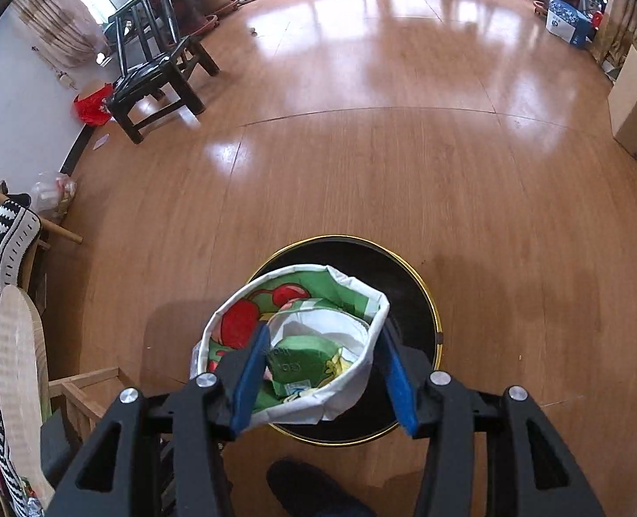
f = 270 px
Estimate the distance from the camera to point <305, 201>. (Unit: centimetres) Just the number. -> 64.0
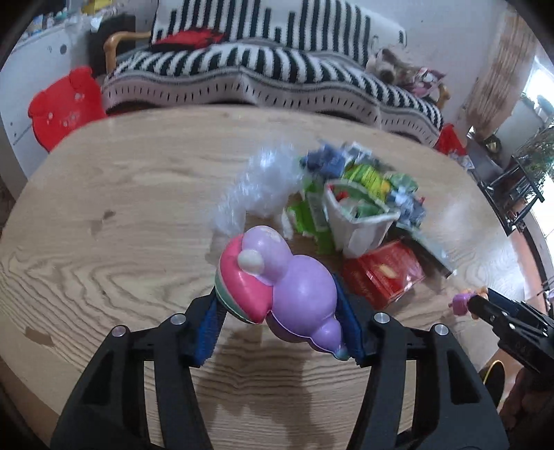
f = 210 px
Estimate the distance from the camera to point <241, 150>. (Unit: centimetres) Just the number. -> 29.1
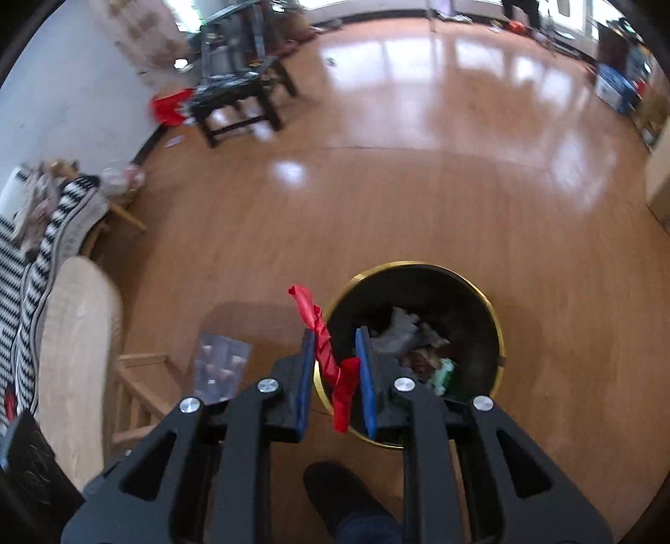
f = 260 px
Estimate the distance from the camera to point <506, 134>. (Unit: centimetres) Just the number. -> 67.9
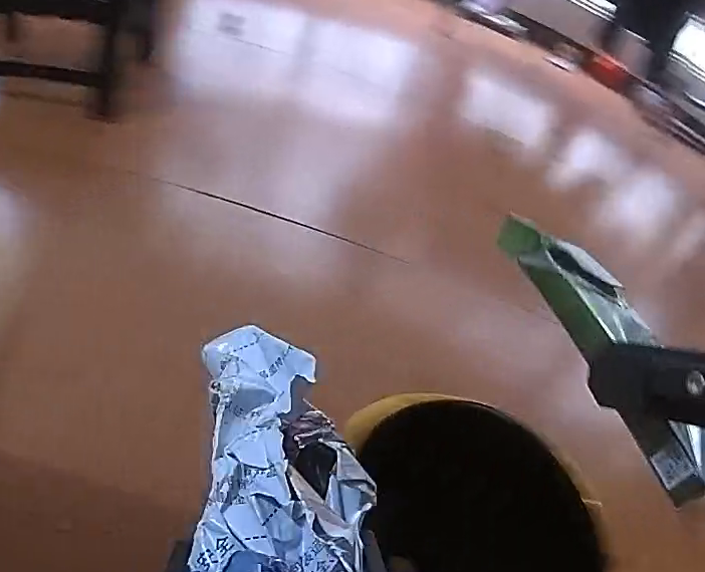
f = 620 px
Estimate the distance from the camera to point <545, 533>. (Unit: centimetres) Just the number. -> 48.9
